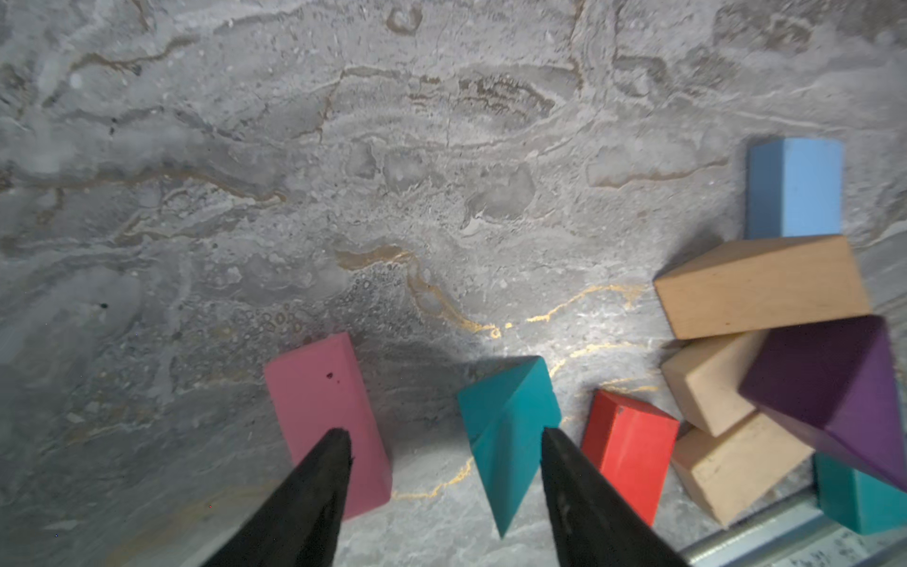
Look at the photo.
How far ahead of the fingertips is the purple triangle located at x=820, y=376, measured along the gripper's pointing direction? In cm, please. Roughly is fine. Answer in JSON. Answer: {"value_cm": 2}
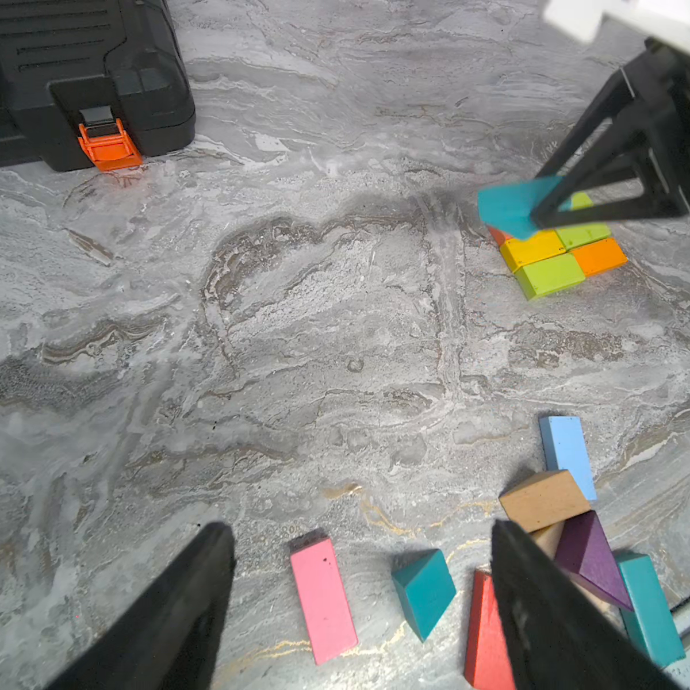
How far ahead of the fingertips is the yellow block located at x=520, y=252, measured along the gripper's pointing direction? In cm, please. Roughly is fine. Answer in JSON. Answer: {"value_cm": 30}
